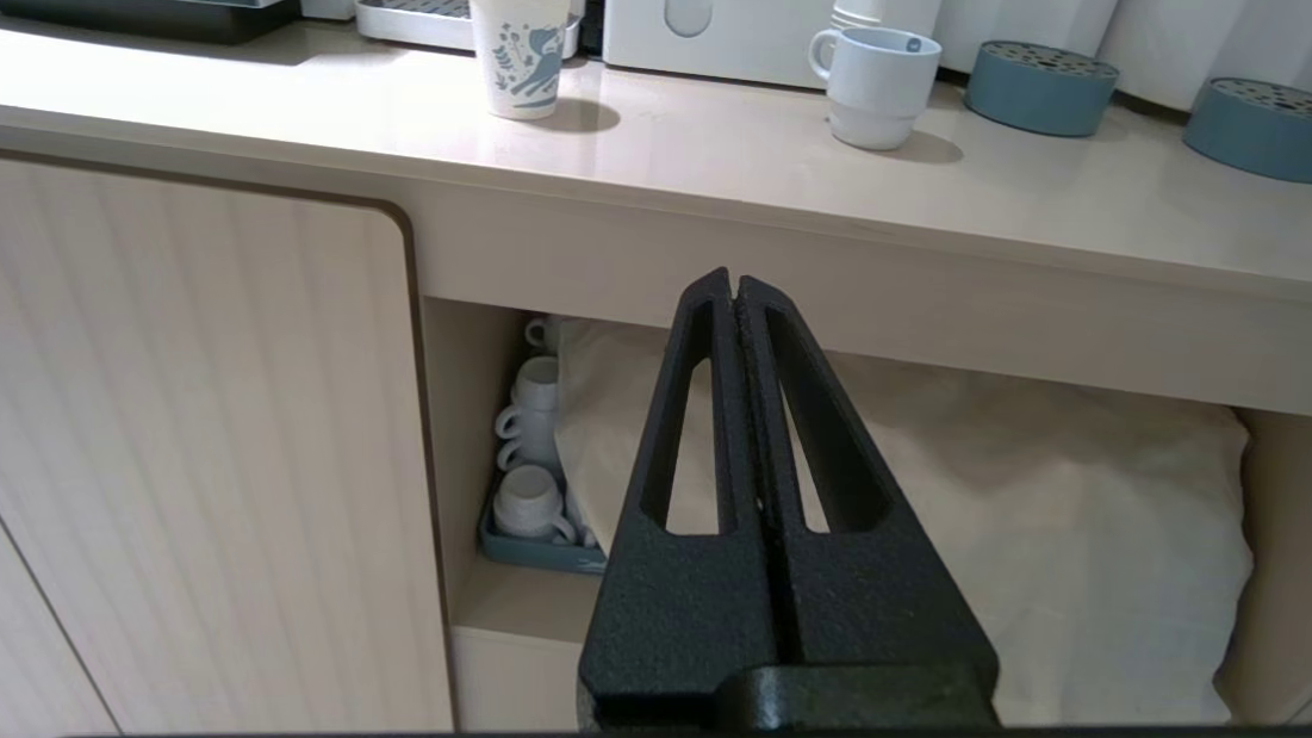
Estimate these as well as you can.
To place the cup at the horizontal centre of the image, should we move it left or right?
left
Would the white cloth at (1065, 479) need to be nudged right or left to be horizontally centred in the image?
left
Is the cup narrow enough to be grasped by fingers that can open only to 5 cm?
No.
